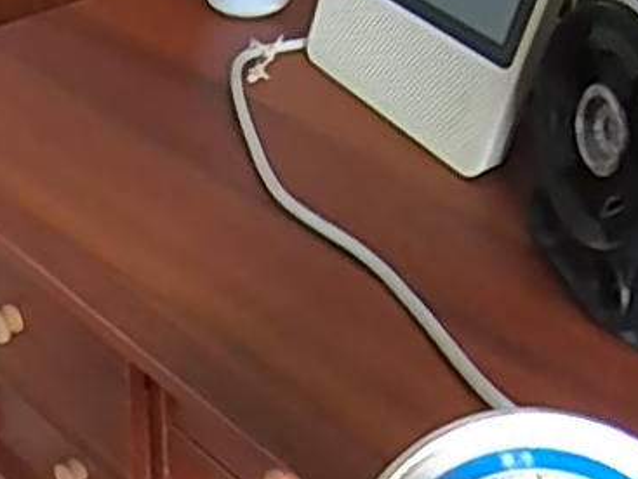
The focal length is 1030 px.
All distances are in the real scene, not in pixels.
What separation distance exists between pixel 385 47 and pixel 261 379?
27.6 centimetres

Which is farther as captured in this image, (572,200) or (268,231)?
(268,231)

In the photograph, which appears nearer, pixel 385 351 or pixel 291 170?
pixel 385 351

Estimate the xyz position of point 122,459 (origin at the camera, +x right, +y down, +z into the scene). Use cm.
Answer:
(-11.7, 13.1, 61.1)

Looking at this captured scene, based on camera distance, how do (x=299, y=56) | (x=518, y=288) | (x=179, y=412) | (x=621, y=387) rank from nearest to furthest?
1. (x=621, y=387)
2. (x=518, y=288)
3. (x=179, y=412)
4. (x=299, y=56)

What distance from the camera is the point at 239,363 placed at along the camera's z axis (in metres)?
0.488

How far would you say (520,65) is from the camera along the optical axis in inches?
22.69

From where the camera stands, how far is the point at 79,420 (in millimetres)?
637

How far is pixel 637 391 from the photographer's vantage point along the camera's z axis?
1.579 feet

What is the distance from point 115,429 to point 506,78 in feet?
0.996

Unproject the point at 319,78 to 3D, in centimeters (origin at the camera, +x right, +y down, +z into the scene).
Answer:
(0.0, -11.2, 71.4)

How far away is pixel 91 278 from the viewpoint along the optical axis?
0.538 m

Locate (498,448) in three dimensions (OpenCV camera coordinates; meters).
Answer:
(0.053, 0.062, 0.311)

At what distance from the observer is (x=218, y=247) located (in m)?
0.564

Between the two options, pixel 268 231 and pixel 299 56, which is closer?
pixel 268 231

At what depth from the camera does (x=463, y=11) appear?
0.601 metres

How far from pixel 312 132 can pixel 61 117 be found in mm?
164

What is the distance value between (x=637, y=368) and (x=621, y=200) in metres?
0.081

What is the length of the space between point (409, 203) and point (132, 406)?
197mm

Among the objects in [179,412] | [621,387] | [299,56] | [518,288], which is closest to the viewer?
[621,387]

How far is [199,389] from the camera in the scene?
0.478 m

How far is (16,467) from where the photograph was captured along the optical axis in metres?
0.832

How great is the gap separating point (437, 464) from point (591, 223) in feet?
0.724
